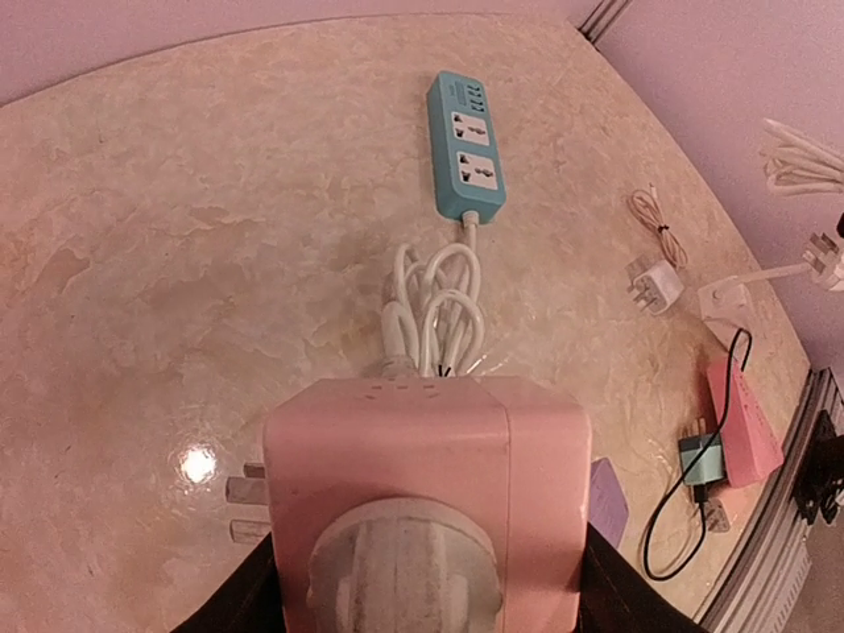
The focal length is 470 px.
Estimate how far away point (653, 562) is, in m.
0.326
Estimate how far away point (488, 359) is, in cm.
33.9
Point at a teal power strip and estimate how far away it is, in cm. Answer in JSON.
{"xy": [464, 148], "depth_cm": 37.5}
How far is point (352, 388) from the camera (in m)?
0.101
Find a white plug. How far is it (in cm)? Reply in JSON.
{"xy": [654, 290], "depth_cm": 42.7}
